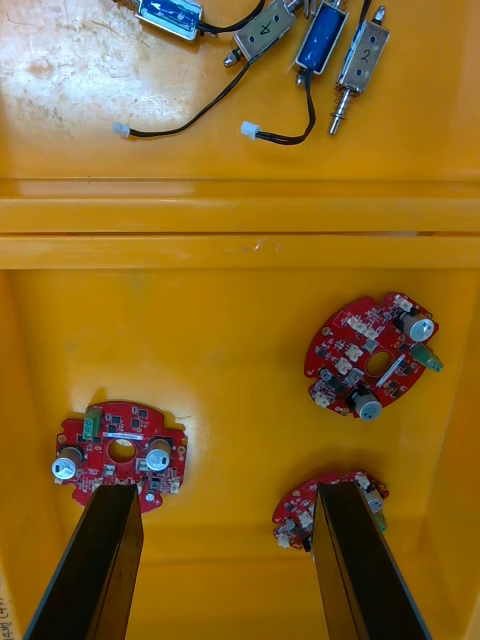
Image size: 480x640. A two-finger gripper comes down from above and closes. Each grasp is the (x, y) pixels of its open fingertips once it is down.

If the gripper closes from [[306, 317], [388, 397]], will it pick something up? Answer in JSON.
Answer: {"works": true}

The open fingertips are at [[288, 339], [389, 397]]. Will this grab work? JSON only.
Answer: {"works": true}

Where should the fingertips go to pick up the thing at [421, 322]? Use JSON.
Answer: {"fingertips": [[342, 292], [431, 372]]}

